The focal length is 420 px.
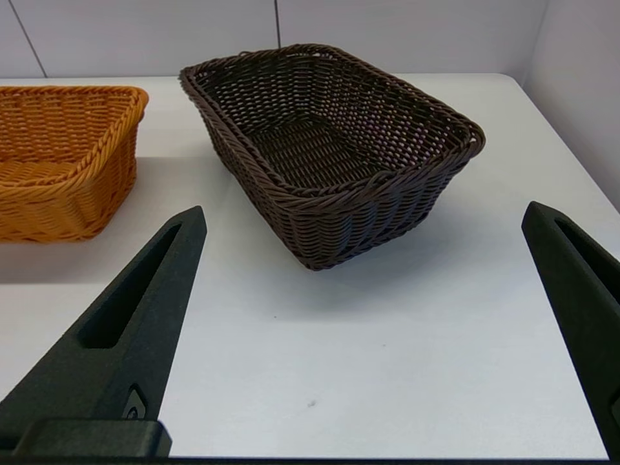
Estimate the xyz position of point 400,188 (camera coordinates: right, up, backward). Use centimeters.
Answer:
(6.8, 3.3, -31.2)

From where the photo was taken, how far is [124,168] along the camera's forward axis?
1.426 ft

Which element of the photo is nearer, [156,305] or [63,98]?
[156,305]

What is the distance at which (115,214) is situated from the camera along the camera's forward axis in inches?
17.19

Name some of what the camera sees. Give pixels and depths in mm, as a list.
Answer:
- dark brown basket (330,152): 496 mm
- orange-tan basket (20,161): 513 mm

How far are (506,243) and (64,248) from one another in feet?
1.36

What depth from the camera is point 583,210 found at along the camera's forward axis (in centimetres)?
41.0

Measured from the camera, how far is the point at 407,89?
0.41 m

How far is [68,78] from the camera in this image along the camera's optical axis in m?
0.73

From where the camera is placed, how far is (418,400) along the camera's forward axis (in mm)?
271

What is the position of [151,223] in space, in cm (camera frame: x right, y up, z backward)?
(-15.9, 0.9, -42.4)

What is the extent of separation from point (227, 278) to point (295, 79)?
0.29 meters

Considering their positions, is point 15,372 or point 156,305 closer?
point 156,305

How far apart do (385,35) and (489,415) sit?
58.5 cm

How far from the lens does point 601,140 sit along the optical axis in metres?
0.48

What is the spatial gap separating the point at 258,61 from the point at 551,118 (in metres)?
0.43

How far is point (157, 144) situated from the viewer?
1.796ft
